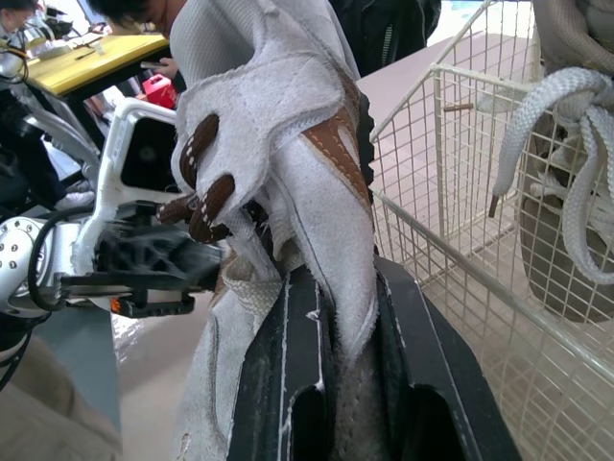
In the real scene, the spot at pixel 306,137 and the spot at pixel 188,391 are separated by 77 mm, point to point.
From the camera's viewpoint, the farther of the spot at pixel 306,137 and the spot at pixel 120,285 is the spot at pixel 120,285.
Along the camera's viewing axis, the spot at pixel 275,140 is 83 mm out.
Judging by eye, the spot at pixel 188,391 is 106 mm from the camera.
The depth at the spot at pixel 156,136 is 205 mm.
The nearer to the camera, of the spot at pixel 142,163 and the spot at pixel 266,184, is the spot at pixel 266,184.
The spot at pixel 275,140 and the spot at pixel 120,285 sit about 138 mm from each other.
